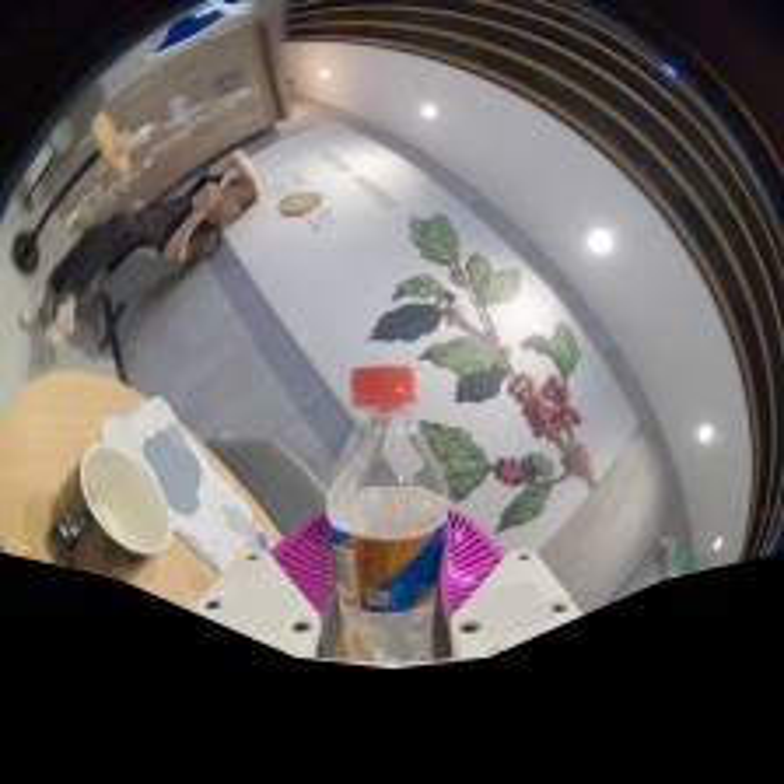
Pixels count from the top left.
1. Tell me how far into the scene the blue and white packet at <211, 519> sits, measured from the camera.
0.33 metres.
